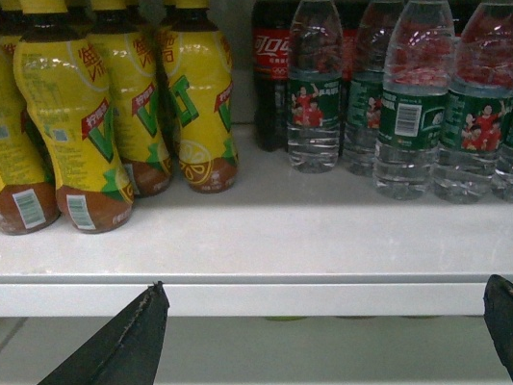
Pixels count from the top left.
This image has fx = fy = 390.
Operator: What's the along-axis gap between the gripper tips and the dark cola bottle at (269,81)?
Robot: 43.3 cm
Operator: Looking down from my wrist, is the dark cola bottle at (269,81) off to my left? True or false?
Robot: True
